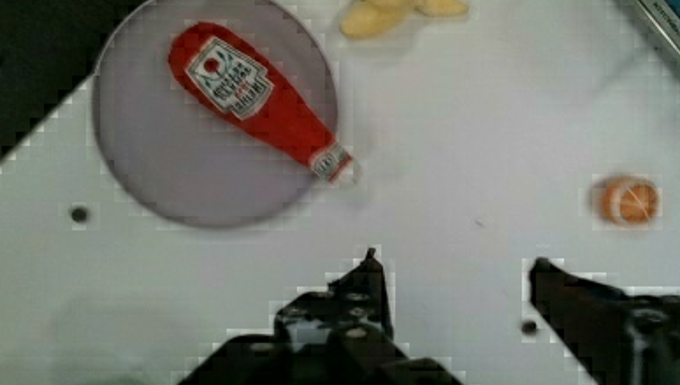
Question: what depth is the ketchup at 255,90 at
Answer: 48.4cm

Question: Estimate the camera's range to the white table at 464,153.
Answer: 55.2cm

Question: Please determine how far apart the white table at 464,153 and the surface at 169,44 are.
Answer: 30.5cm

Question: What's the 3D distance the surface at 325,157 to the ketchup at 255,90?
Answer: 8.6cm

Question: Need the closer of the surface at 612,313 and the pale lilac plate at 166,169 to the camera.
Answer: the surface at 612,313

